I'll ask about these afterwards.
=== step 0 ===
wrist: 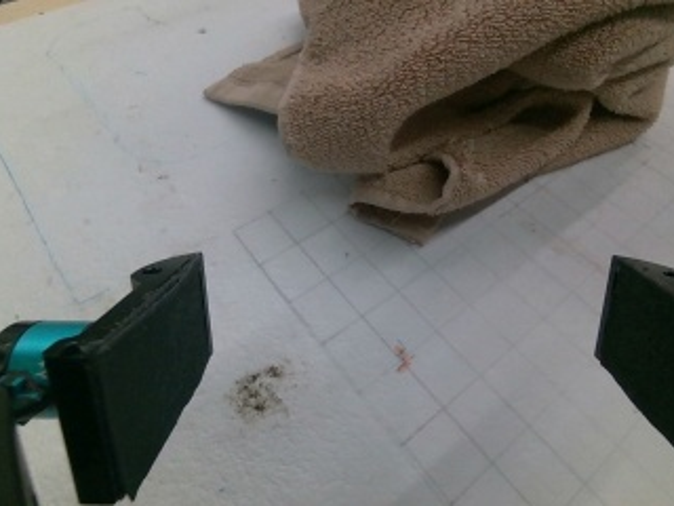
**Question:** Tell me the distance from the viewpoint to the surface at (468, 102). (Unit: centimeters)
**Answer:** 21.6 centimeters or so.

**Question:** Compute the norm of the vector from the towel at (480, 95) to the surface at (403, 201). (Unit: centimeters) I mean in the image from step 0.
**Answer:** 7.4 centimeters or so.

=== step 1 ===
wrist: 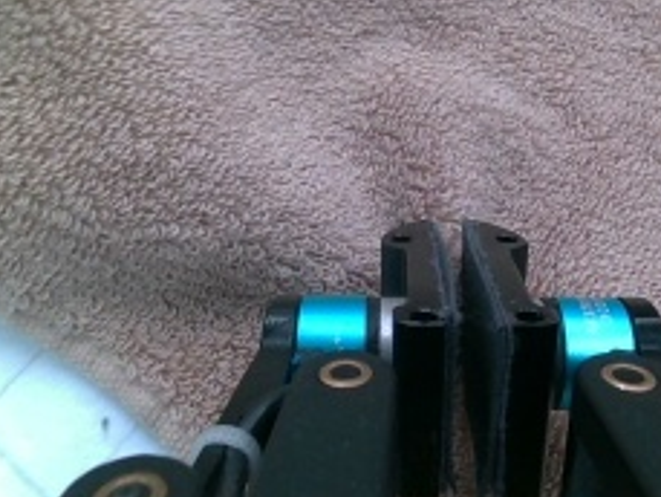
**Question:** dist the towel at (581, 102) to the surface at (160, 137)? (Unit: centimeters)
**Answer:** They're about 9.5 centimeters apart.

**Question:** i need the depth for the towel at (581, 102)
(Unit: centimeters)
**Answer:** About 14.4 centimeters.

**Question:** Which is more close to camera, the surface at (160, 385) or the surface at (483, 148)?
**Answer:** Going with the surface at (160, 385).

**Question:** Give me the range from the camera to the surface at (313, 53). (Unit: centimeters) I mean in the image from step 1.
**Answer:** The depth is 13.5 centimeters.

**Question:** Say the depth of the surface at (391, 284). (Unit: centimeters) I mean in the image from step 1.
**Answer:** Its depth is about 9.4 centimeters.

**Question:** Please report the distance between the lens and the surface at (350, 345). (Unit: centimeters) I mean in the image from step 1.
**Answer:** It's about 8.1 centimeters away.

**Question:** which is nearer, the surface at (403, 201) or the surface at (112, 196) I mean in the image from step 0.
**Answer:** the surface at (403, 201)

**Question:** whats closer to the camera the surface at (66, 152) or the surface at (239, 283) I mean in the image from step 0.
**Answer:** the surface at (239, 283)

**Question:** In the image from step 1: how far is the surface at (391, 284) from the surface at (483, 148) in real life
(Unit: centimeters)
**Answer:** Roughly 5.0 centimeters.

